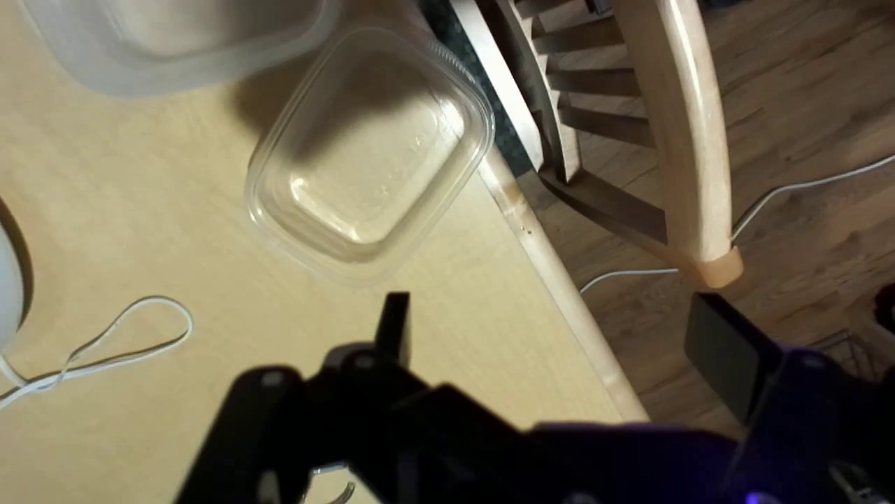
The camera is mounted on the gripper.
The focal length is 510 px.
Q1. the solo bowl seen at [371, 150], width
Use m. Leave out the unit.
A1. 0.169

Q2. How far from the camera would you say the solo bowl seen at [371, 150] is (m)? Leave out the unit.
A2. 0.470

